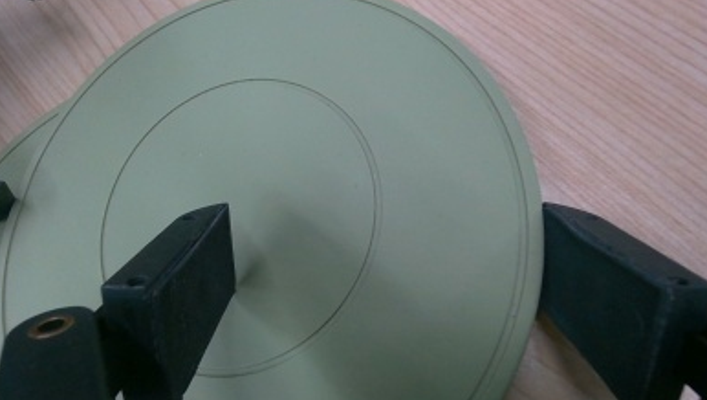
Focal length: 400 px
Please report the distance between the lens and the spot at [673, 233]. Answer in a sentence. -> The range from the camera to the spot at [673, 233] is 10.0cm.
Give an estimate of the distance between the spot at [112, 147] and the spot at [259, 314]. Answer in a sentence. -> distance from the spot at [112, 147] to the spot at [259, 314] is roughly 6.6cm
Distance of the spot at [259, 314] from camera < 6cm? Return a boolean. -> false
which is nearer, the spot at [682, 191] or the spot at [607, 305]
Answer in a sentence. -> Checking the spot at [682, 191] against the spot at [607, 305], the one with less depth is the spot at [607, 305].
How far away from the viewer does the spot at [112, 147] sit? Answer in a sentence. -> Along the camera's viewing axis, the spot at [112, 147] is 11.2cm out.
How far is the spot at [555, 265] from where the picture was taken? Answer in a sentence. -> The image puts the spot at [555, 265] at a depth of 8.1cm.
Tell me if the spot at [152, 160] is beyond 4cm from the camera. Return a boolean. -> true
